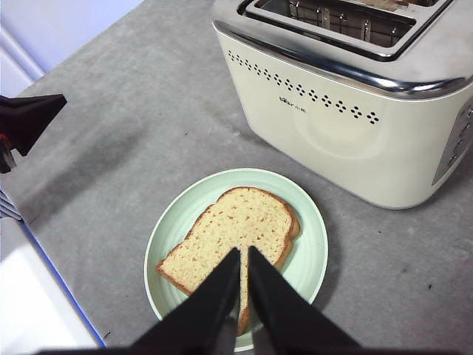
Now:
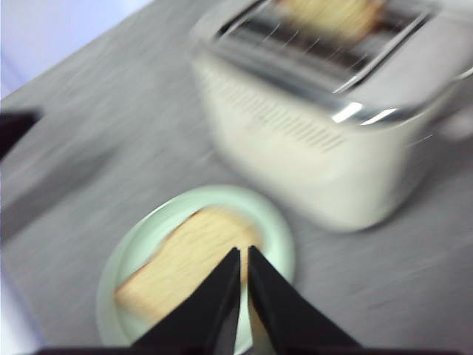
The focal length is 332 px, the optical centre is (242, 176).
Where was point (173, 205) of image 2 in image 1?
[205, 184]
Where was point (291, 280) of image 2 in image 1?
[329, 262]
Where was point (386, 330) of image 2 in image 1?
[433, 317]
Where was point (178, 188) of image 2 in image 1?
[210, 167]
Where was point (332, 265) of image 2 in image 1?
[374, 248]
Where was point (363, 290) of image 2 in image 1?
[407, 274]
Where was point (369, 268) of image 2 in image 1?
[414, 250]
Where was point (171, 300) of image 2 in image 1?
hidden
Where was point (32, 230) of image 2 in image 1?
[71, 209]
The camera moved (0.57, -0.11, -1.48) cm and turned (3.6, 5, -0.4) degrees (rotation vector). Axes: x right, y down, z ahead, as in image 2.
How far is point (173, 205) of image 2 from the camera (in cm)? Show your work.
Match in image 1: (205, 184)
Lens distortion: small
Corrected for the turn = (205, 184) rotated by (-3.6, -5, 0.4) degrees = (175, 205)
Disparity in x = 175 − 173 = 2 px, too small to triangulate
Depth by eye ≈ 42.3 cm
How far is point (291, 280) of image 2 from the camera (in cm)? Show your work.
Match in image 1: (329, 262)
Lens distortion: small
Corrected for the turn = (329, 262) rotated by (-3.6, -5, 0.4) degrees = (299, 283)
Disparity in x = 299 − 291 = 8 px, too small to triangulate
Depth by eye ≈ 35.8 cm
